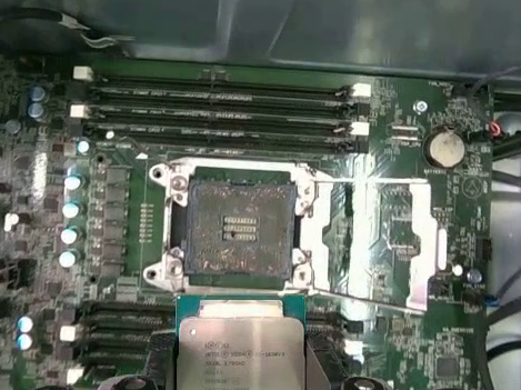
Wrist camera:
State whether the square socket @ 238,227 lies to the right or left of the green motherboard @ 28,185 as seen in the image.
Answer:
Right.
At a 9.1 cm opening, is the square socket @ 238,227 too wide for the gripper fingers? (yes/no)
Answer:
No.
